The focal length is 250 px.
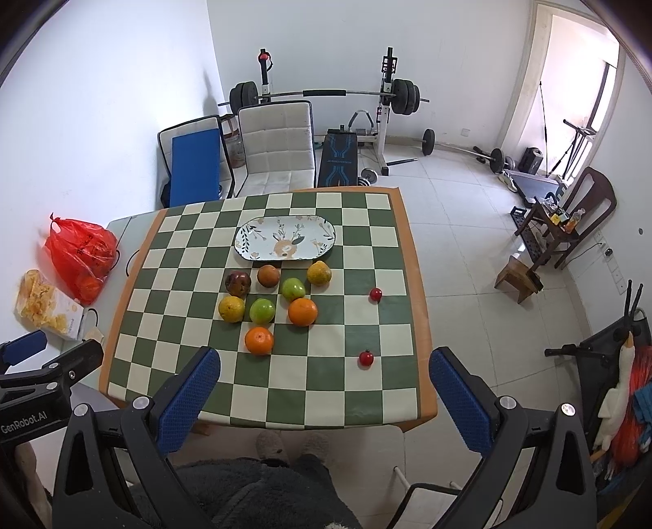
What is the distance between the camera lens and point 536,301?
4.397 feet

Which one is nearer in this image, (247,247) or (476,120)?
(247,247)

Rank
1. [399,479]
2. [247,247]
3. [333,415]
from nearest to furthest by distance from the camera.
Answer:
[333,415]
[247,247]
[399,479]

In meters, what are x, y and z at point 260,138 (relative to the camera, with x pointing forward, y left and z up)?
(1.213, 0.353, 0.768)

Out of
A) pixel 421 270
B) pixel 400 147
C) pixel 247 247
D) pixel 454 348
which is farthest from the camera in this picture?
pixel 400 147

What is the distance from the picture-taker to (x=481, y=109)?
1836mm

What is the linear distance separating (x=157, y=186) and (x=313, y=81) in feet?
5.426

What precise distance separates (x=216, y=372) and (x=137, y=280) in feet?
2.491

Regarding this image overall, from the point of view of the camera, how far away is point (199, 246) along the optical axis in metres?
0.700

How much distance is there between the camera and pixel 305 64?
164.1 cm

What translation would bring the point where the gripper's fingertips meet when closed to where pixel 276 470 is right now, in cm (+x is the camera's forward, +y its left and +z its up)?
(19.3, 8.0, -28.8)

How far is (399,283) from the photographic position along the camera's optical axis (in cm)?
61.7

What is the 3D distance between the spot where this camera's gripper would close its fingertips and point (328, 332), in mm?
436

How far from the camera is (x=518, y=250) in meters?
1.595

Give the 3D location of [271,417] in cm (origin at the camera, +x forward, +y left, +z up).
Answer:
(45.6, 10.9, -29.4)

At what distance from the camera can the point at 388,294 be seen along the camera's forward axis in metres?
0.602

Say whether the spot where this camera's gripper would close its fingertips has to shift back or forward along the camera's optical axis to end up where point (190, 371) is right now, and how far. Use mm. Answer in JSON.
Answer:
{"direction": "back", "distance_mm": 40}

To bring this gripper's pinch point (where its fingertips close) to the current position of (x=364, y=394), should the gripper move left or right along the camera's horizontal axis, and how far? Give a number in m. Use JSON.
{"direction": "right", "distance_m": 0.083}

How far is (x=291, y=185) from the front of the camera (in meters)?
1.302

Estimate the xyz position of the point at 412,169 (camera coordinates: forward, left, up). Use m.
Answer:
(2.107, -0.834, 1.005)

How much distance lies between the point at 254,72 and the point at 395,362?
2493mm

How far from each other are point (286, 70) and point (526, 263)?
8.623 feet

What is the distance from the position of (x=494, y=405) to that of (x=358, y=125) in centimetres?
256.5

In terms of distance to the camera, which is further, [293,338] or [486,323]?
[486,323]

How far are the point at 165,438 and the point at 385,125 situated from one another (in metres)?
2.405

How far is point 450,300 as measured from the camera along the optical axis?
1.389 meters

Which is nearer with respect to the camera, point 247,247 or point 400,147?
point 247,247
